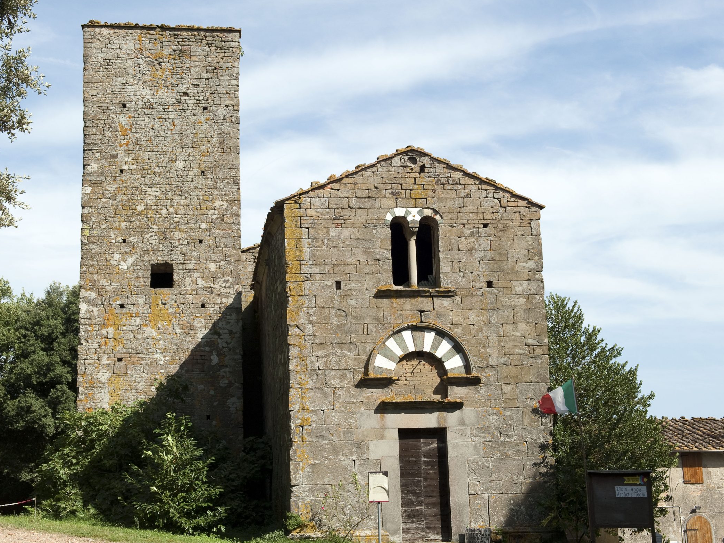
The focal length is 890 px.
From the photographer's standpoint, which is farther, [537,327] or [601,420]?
[601,420]

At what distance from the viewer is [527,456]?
15343 millimetres

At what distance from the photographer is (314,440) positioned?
14962 mm

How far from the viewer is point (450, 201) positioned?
16.3m

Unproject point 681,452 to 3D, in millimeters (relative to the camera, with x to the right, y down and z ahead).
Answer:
(9330, 5294, 26175)

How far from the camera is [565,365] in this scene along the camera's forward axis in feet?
70.5

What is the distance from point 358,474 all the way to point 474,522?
2130 millimetres

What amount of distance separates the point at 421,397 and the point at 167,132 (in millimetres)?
10730

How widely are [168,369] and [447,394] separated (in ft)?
27.0

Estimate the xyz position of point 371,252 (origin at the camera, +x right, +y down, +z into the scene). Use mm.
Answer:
(172, -343, 15807)

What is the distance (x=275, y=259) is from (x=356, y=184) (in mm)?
2494

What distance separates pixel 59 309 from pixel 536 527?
67.5 feet

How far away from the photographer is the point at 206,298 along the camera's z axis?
849 inches

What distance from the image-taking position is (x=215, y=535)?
1634 centimetres

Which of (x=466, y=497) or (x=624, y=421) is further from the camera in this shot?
(x=624, y=421)

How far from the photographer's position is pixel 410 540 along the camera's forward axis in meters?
14.9

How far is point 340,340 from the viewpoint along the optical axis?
15.4 meters

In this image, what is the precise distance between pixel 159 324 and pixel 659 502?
591 inches

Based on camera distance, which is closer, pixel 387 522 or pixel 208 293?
pixel 387 522

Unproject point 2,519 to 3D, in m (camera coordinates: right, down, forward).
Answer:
(-6.63, 4.58, 16.06)

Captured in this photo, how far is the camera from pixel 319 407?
1511 centimetres
